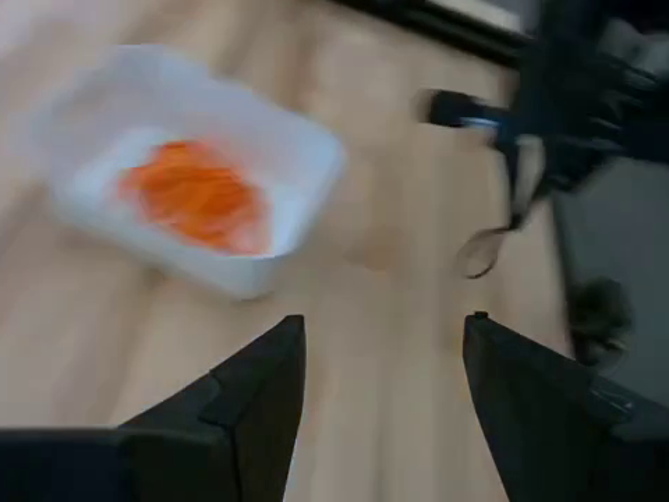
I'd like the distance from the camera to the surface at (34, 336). about 30.4 cm
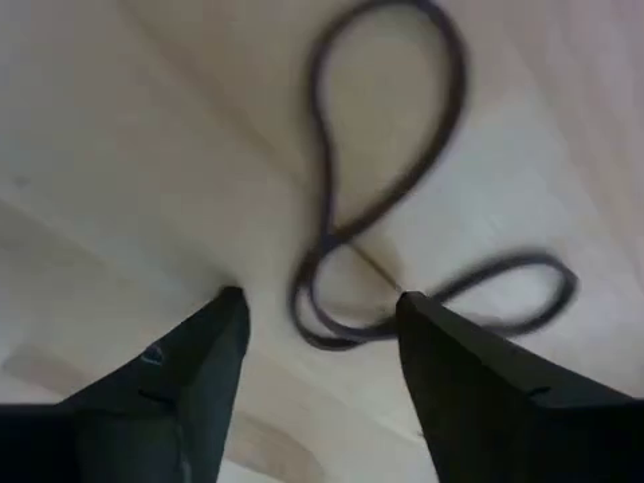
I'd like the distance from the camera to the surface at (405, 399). about 15.0 cm
